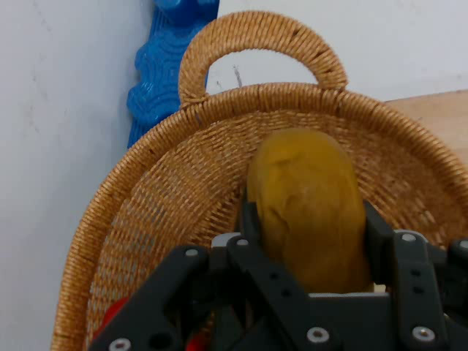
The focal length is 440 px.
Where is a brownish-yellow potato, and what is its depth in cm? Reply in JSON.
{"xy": [301, 178], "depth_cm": 17.1}
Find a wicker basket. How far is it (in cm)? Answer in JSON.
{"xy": [171, 194], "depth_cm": 33.2}
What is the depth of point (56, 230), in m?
0.433
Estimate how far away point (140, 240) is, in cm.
32.7
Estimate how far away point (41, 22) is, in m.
0.425
